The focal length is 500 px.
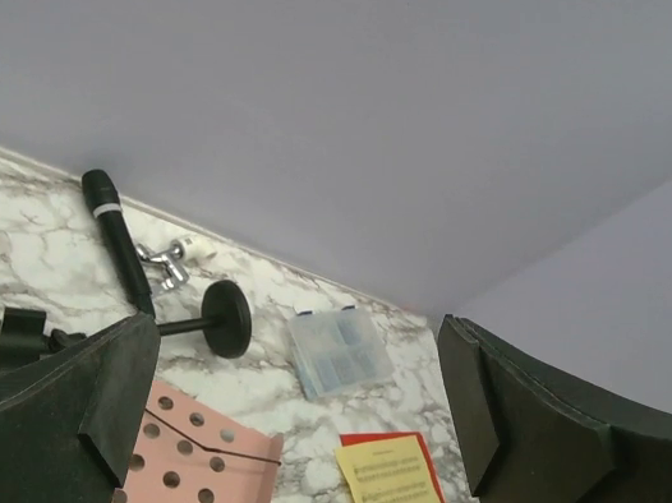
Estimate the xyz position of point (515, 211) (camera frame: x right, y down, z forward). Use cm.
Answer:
(32.7, -7.3, 92.5)

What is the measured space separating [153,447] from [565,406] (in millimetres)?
558

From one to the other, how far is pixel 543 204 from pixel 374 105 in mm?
407

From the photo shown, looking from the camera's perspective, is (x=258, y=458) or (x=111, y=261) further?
(x=111, y=261)

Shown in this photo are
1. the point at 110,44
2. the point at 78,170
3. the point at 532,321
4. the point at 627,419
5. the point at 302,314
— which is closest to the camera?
the point at 627,419

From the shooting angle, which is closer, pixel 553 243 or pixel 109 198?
pixel 109 198

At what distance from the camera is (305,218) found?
865 mm

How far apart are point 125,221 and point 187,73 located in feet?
0.806

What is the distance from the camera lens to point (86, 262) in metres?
0.655

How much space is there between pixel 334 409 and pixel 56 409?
75.7 centimetres

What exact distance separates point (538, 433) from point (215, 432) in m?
0.583

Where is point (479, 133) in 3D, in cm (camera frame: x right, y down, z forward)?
(21.8, -18.0, 77.3)

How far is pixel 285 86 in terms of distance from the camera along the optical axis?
66.3 centimetres

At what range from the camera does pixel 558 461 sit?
0.079m

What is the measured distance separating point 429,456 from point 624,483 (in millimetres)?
925

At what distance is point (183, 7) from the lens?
0.566m

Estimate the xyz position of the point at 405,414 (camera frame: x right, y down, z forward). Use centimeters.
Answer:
(12.9, 30.4, 92.9)

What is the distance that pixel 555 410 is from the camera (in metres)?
0.080

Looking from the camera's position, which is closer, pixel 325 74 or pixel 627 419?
pixel 627 419

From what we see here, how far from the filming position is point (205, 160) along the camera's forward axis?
739mm

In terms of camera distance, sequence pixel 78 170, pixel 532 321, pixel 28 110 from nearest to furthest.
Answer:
pixel 28 110 → pixel 78 170 → pixel 532 321

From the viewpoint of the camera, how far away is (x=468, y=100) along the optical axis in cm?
72.1

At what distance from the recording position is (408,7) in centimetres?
60.5
